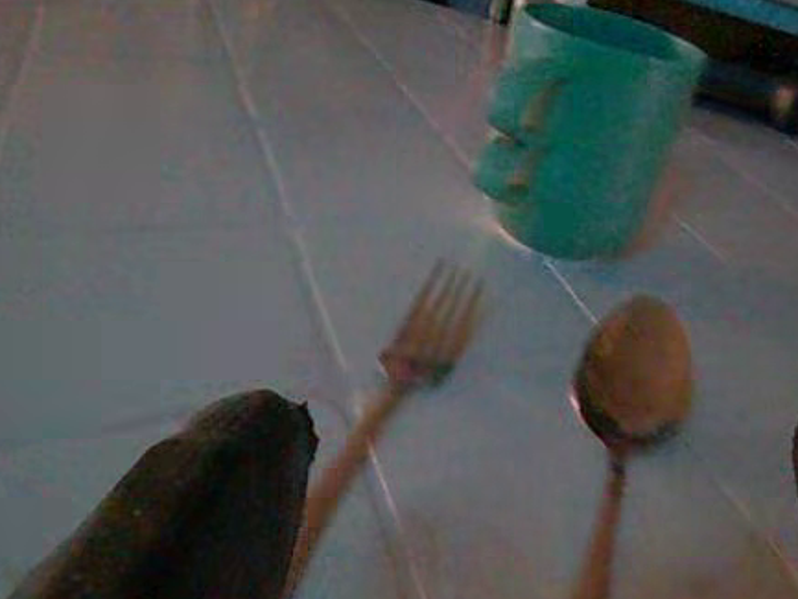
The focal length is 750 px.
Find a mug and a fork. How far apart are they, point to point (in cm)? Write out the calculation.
Mug: pixel (594, 87), depth ≈ 27.3 cm
Fork: pixel (430, 340), depth ≈ 25.4 cm
Difference across the image ≈ 11.0 cm
Depth difference = 27.3 - 25.4 = 1.9 cm
Distance = √(difference across the image² + depth difference²) = √(11.0² + 1.9²) = 11.2 cm
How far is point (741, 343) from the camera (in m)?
0.303
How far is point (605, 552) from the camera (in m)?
0.192
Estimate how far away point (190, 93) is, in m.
0.396
